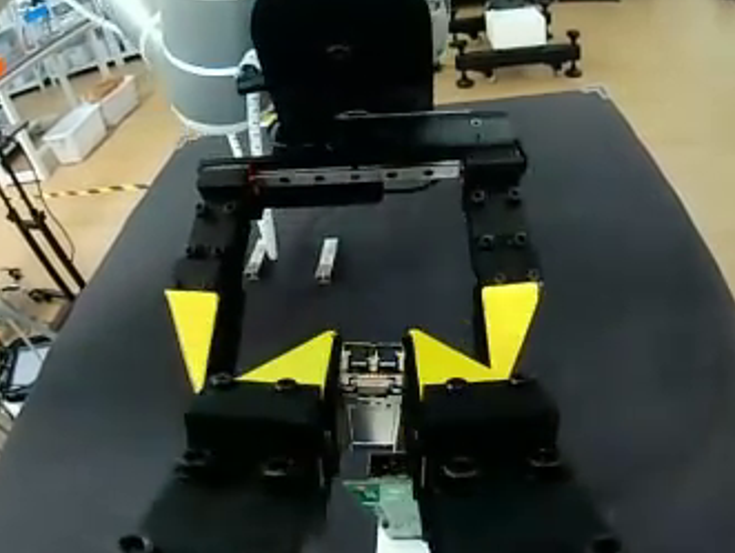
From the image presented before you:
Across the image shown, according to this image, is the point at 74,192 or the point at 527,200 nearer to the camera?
the point at 527,200

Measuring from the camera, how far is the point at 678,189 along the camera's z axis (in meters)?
1.397

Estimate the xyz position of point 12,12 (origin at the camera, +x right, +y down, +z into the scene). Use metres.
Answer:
(-3.598, -2.292, 3.072)

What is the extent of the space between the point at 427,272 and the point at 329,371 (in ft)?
1.104

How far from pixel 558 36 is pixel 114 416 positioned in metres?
2.876

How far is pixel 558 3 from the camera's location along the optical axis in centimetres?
283.6

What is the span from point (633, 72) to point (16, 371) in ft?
9.312

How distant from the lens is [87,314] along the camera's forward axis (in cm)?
47.2

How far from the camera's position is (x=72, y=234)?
1.985 m

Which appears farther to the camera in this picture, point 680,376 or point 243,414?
point 680,376

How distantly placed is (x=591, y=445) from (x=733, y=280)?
123.0cm

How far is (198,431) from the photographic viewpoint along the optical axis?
82mm

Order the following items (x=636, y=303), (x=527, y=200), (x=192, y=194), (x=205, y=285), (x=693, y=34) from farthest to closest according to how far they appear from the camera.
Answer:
(x=693, y=34), (x=192, y=194), (x=527, y=200), (x=636, y=303), (x=205, y=285)

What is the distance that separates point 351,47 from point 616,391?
30.5 centimetres

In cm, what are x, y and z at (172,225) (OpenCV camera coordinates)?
(-24.9, -5.6, 56.0)

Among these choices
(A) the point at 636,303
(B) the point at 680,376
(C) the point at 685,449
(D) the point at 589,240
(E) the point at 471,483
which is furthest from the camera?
(D) the point at 589,240

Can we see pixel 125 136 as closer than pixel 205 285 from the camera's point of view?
No

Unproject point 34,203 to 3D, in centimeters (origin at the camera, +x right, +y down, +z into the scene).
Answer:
(-200.3, -30.9, 228.4)

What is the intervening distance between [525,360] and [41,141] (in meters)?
3.302

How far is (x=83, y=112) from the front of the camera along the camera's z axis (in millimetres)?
2623

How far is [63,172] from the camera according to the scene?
8.228ft

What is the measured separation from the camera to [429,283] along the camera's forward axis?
0.427 m

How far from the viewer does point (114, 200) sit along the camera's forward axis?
83.14 inches
